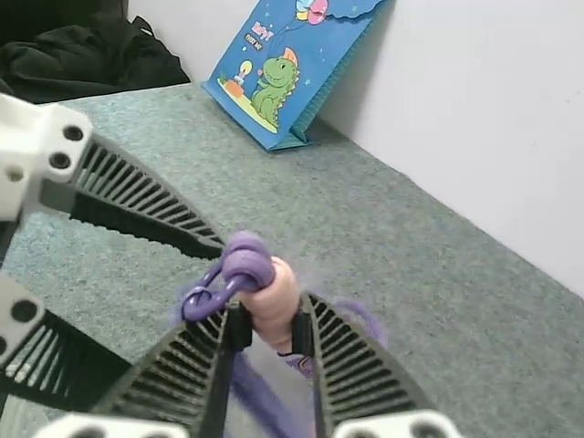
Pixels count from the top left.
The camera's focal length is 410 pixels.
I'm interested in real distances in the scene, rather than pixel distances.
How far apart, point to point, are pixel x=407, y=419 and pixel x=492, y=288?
Roughly 425 millimetres.
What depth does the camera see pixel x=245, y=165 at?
551 millimetres.
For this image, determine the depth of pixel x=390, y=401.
Maybe 83 millimetres.
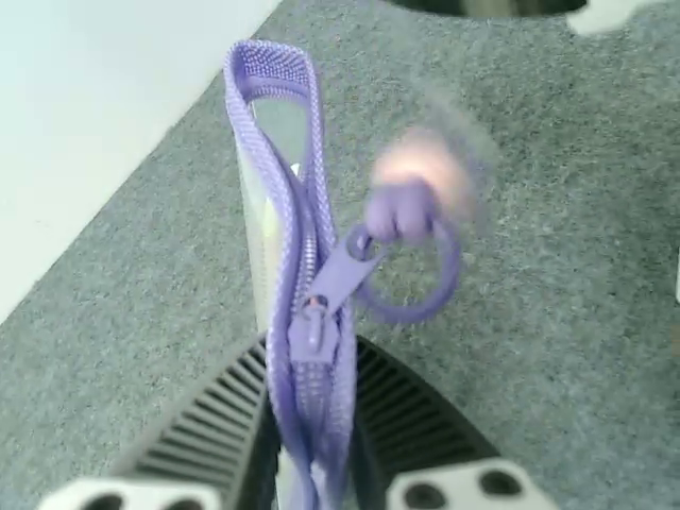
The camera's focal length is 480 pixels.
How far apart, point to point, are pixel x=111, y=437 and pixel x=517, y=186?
Roughly 341 millimetres.
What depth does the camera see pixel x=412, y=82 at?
427 millimetres.
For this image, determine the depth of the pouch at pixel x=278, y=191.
Maybe 112 millimetres.
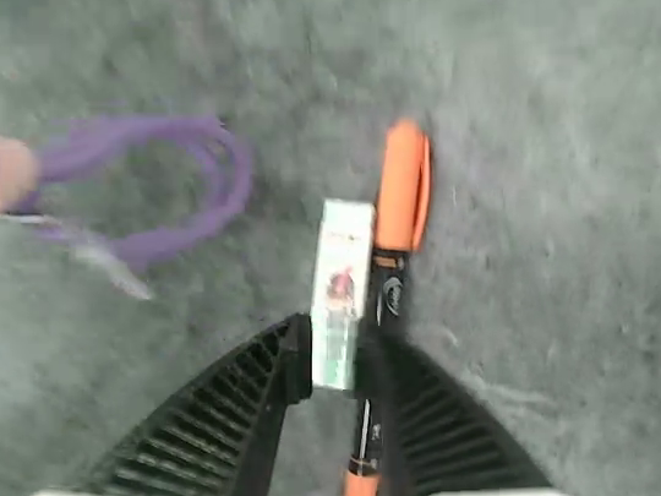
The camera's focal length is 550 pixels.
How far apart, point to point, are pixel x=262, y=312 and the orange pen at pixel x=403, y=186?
Roughly 66 millimetres.
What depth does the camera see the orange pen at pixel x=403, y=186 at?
184 millimetres.
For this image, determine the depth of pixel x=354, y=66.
Maybe 200 millimetres.
